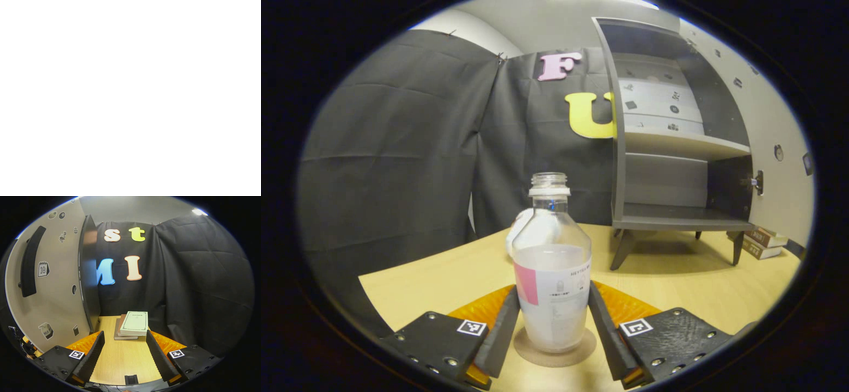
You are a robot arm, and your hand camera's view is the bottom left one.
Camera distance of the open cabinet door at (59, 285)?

18.6 cm

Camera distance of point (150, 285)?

83.8 cm

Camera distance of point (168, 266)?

69.9 cm

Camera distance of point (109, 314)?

88.0 cm

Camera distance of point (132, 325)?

48.0 cm

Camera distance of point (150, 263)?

81.6 cm

